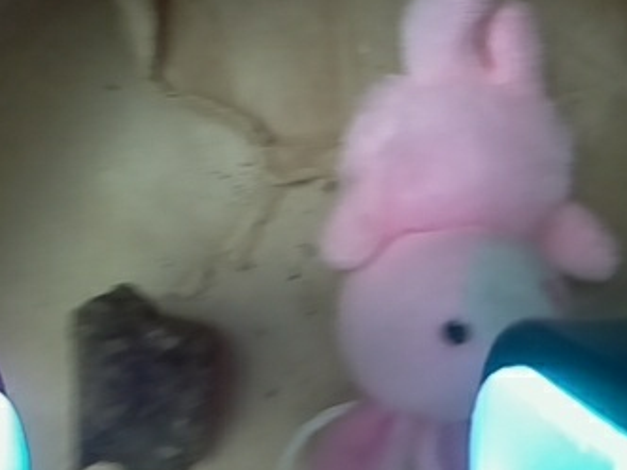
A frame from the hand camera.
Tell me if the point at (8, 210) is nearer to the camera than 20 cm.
Yep.

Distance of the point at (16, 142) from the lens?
~14.8 cm.

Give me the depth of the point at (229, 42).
~14.3 cm.

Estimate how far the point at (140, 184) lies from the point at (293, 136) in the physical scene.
~3.9 cm.

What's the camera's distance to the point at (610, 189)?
~14.7 cm.

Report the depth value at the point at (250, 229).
~14.9 cm.

